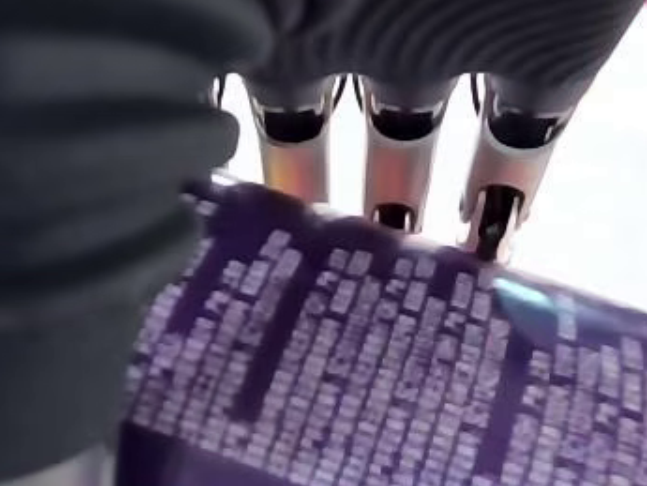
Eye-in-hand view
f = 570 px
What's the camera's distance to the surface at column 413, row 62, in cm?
8.8

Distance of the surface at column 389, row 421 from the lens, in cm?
8.3

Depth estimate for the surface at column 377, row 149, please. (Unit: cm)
13.5

